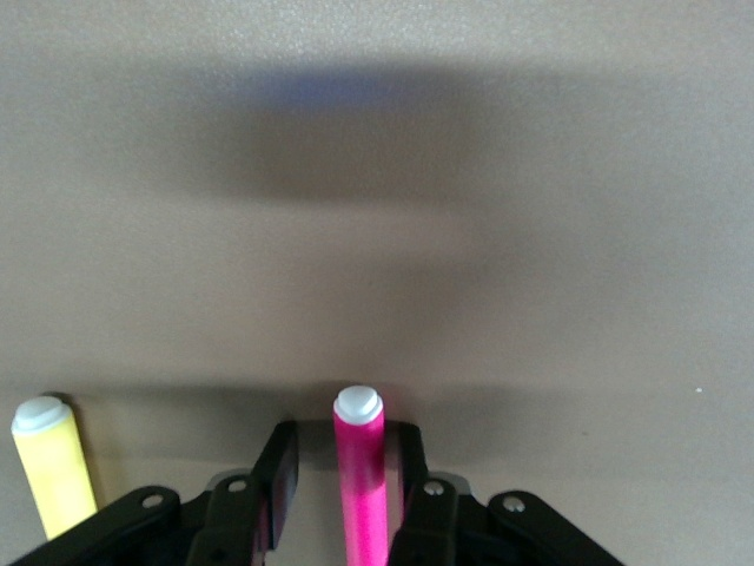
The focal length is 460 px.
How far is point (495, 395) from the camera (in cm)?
14.9
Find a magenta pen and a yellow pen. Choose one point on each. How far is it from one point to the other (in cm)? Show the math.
Magenta pen: at (359, 472), depth ≈ 14.5 cm
Yellow pen: at (54, 466), depth ≈ 14.7 cm
Difference in the image plane ≈ 9.9 cm
Depth difference = 14.7 - 14.5 = 0.2 cm
Distance = √(difference in the image plane² + depth difference²) = √(9.9² + 0.2²) = 9.9 cm
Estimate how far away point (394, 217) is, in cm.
12.7
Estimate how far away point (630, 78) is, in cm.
11.3
